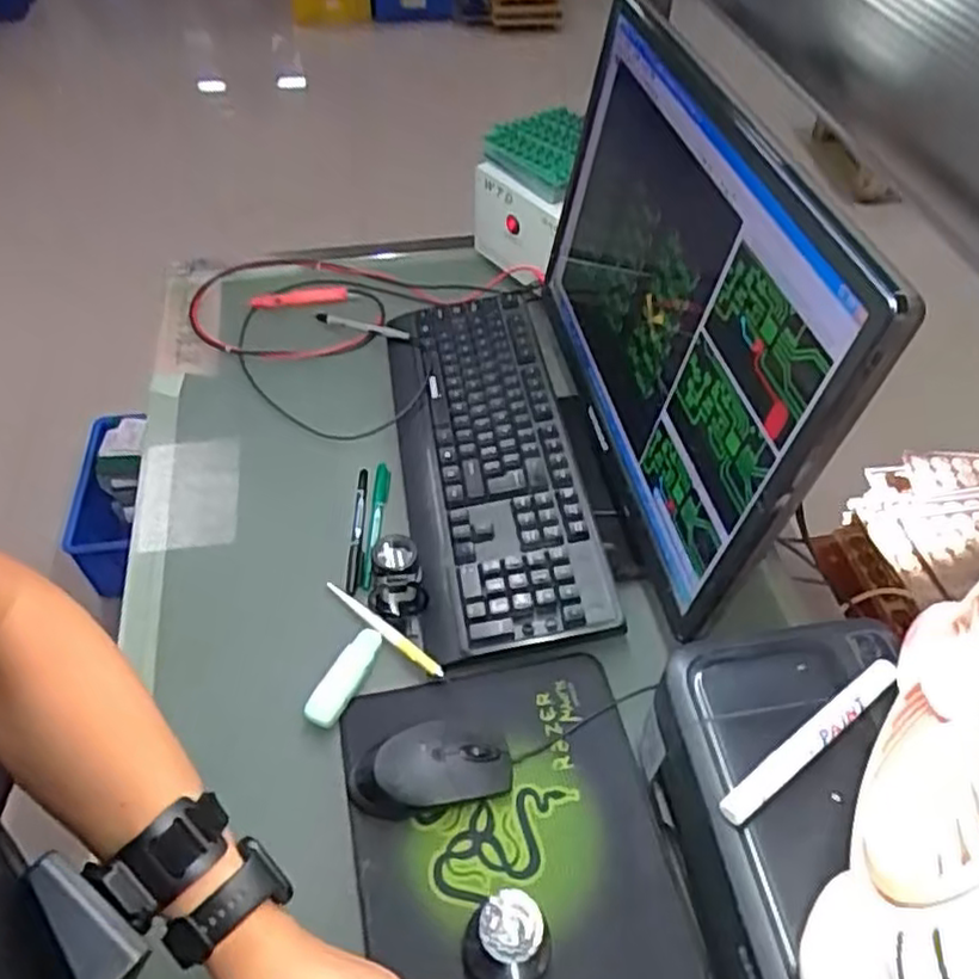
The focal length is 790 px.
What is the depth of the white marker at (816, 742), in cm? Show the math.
Opposite edges: (724, 819), (892, 664)
True size across the line of sight: about 13.4 cm
Size in the image = sqrt((892 - 724)^2 + (819 - 664)^2) = 229 px
Distance from the camera = focal length * true size / size in the image = 790 * 13.4 / 229 = 46.2 cm
